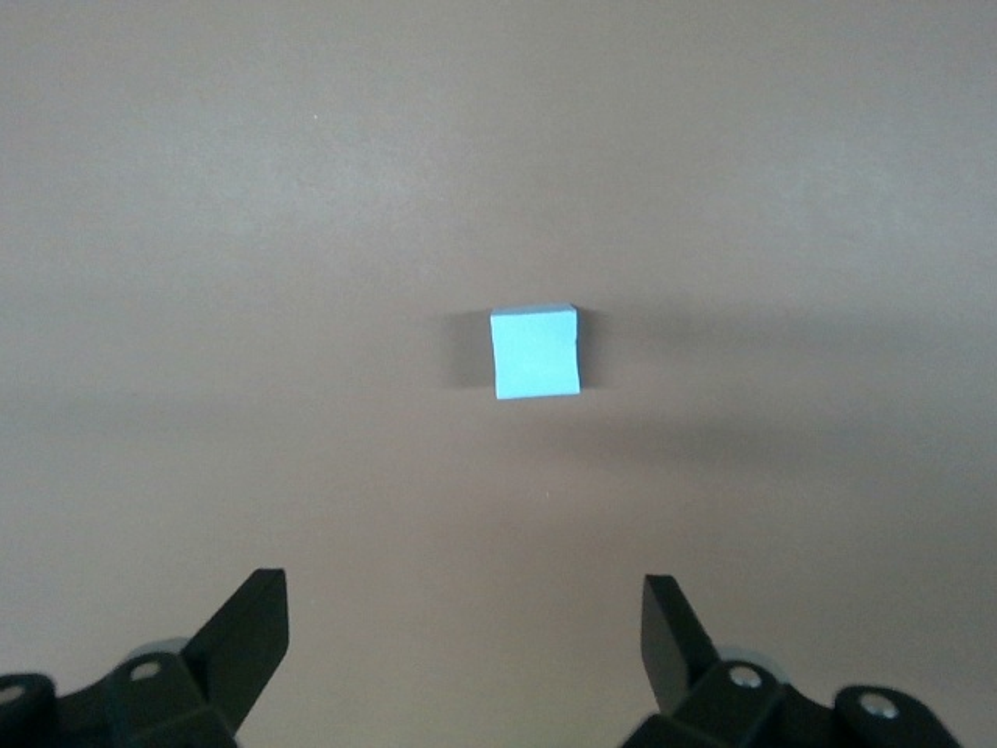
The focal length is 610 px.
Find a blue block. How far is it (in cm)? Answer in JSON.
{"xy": [535, 338], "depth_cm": 42.9}
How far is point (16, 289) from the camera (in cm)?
48.6
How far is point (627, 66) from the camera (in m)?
0.441
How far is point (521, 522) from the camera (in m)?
0.517
